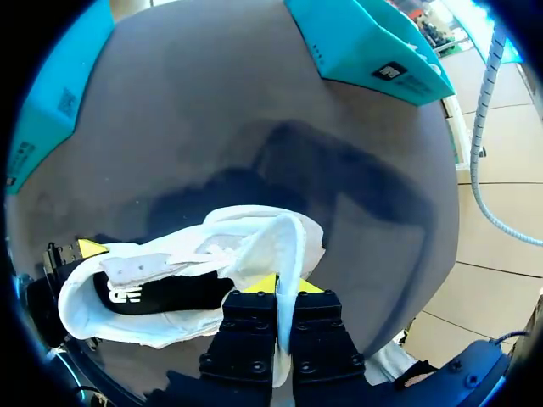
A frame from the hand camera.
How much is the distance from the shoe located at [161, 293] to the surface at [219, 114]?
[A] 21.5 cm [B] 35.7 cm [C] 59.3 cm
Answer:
A
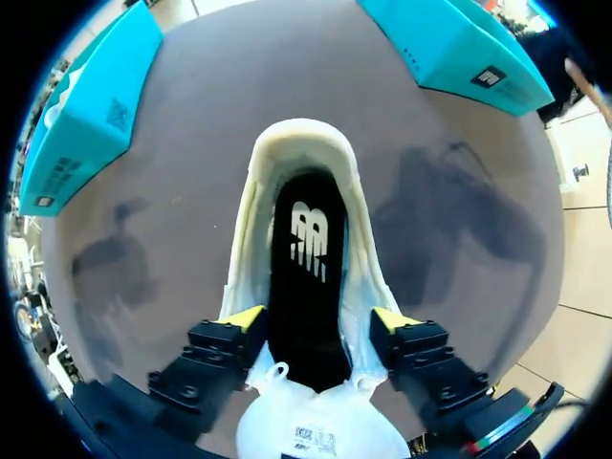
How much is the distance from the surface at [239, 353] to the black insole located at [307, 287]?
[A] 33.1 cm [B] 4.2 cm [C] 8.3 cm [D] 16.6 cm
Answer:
C
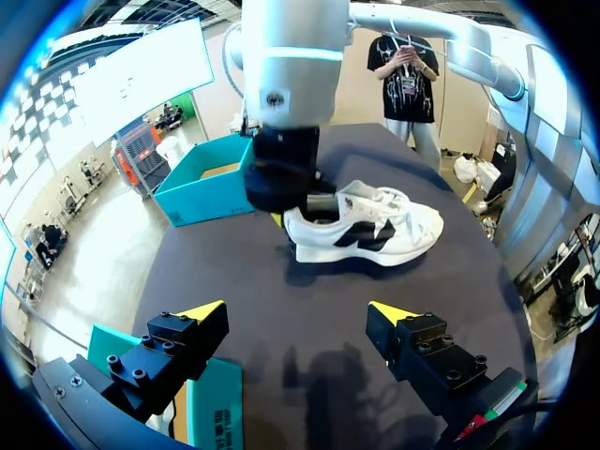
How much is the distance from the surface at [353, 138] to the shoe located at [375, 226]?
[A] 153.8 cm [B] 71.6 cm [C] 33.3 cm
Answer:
B
